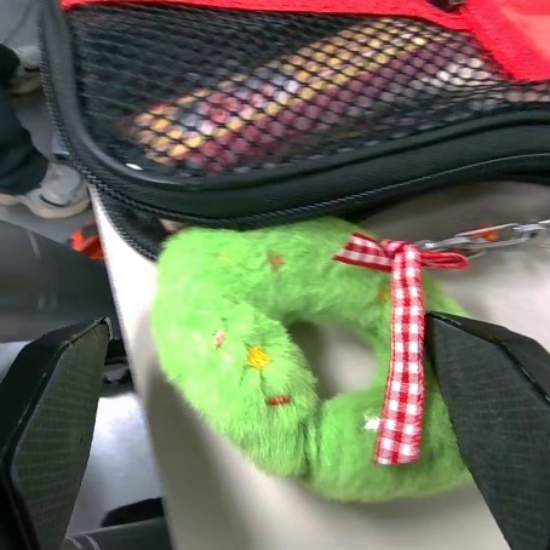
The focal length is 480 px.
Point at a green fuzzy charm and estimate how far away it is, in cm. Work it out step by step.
Location: (233, 287)
Edge pixels: (236, 231), (355, 499)
Span in pixels = √((355 − 236)² + (499 − 231)²) = 293 px
Actual span ≈ 6.2 cm
Depth = focal length × actual span / span in pixels = 480 × 6.2 / 293 = 10.2 cm
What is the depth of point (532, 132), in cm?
11.8
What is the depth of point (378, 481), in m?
0.092
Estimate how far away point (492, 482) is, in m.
0.078
